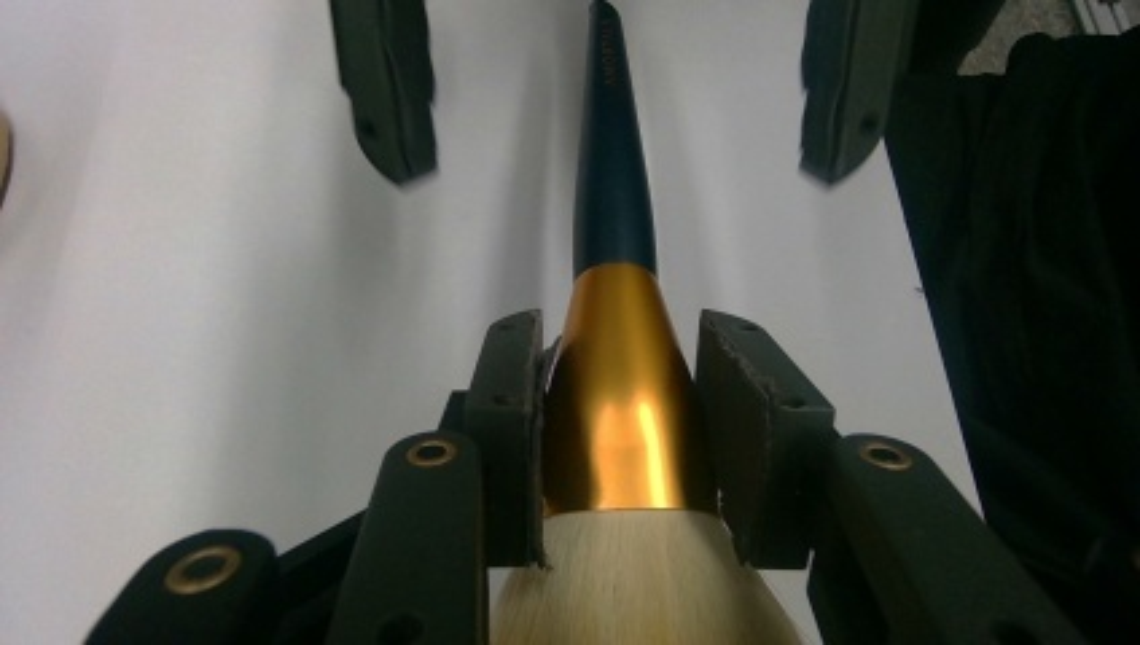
<question>If the robot picked up the gold ferrule at pixel (622, 436) and carried it over to the makeup brush at pixel (643, 584), would it move up or down in the image?
[1] down
[2] up</question>
<answer>[1] down</answer>
<question>Would a 2 in gap between the fingers be too small for the gold ferrule at pixel (622, 436)?
[1] Yes
[2] No</question>
<answer>[2] No</answer>
